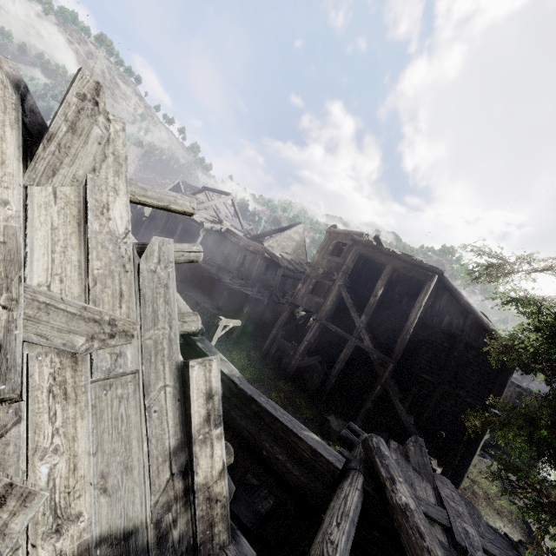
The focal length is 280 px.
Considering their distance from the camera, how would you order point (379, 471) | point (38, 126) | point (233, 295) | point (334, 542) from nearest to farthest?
point (38, 126) < point (334, 542) < point (379, 471) < point (233, 295)

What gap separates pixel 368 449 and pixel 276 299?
1645cm

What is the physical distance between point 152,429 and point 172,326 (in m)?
0.93

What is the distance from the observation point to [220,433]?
291 cm

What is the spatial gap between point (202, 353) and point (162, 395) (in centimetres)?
356

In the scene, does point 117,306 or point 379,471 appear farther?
point 379,471

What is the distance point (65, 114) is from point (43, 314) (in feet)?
5.39

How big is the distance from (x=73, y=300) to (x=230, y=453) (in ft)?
7.41

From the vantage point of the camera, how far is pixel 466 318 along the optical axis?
15781 millimetres

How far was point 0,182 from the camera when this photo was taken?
2.03 m

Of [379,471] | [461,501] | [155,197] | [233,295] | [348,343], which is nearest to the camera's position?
[155,197]

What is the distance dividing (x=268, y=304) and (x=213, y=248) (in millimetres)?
7484

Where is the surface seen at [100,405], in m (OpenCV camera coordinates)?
(-1.44, 1.03, 2.25)

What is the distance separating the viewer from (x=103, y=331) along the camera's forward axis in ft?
7.63

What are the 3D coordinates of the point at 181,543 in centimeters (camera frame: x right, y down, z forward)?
(-87, 237, 249)

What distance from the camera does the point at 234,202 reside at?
29984 mm

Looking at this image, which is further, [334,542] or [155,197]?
[334,542]

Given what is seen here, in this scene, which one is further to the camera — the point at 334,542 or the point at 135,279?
the point at 334,542

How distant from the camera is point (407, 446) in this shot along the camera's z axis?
269 inches

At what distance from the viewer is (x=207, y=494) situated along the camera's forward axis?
106 inches

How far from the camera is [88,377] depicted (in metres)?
2.21

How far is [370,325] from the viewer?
1797 centimetres

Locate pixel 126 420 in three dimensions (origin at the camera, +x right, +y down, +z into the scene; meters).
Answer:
(-1.29, 1.21, 2.36)
